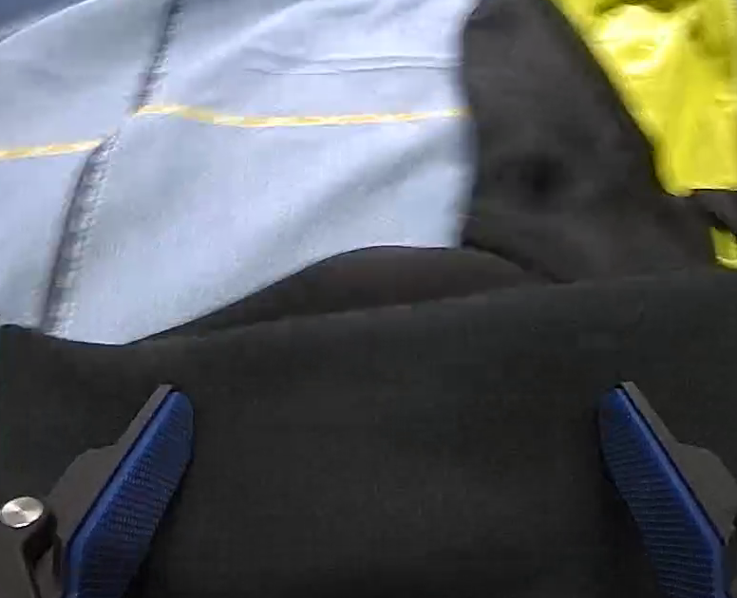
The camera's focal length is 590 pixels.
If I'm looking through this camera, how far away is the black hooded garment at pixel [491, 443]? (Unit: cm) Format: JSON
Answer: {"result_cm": 11.9}
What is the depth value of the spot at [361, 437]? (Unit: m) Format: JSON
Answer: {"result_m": 0.121}
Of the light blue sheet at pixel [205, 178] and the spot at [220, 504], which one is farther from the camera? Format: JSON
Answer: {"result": "light blue sheet at pixel [205, 178]"}
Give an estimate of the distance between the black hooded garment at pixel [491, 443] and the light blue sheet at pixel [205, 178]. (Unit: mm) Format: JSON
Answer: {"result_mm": 135}
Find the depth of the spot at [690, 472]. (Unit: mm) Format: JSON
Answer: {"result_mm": 84}
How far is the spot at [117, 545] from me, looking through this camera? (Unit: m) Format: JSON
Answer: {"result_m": 0.083}
